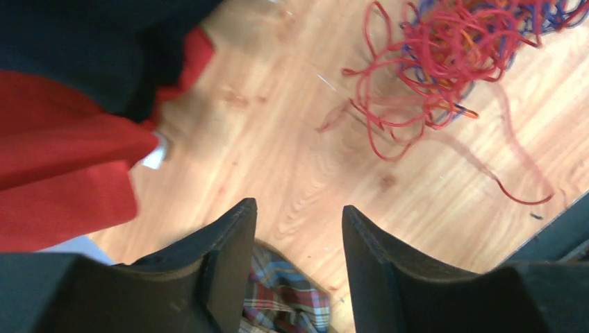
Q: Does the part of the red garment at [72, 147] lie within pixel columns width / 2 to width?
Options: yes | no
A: no
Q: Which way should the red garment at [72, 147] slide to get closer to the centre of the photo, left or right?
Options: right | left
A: right
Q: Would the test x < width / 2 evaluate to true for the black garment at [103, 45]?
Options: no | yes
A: yes
